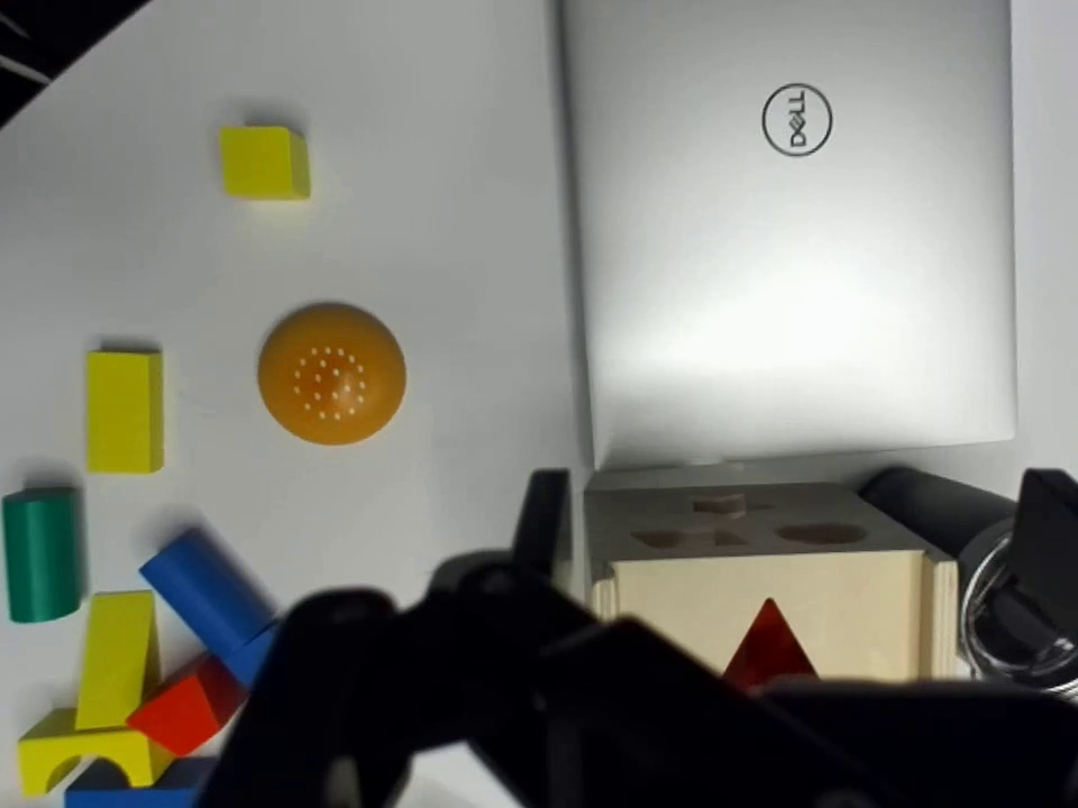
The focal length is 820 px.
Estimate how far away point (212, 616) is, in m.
0.401
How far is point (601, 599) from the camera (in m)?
0.305
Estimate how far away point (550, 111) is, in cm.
41.1
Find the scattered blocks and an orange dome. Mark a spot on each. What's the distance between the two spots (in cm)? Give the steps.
Scattered blocks: at (122, 413), depth ~ 39.6 cm
Orange dome: at (331, 374), depth ~ 39.8 cm
Difference across the image ~ 10.1 cm
Depth difference = 39.8 - 39.6 = 0.2 cm
Total distance = sqrt(difference across the image**2 + depth difference**2) = sqrt(10.1**2 + 0.2**2) = 10.1 cm
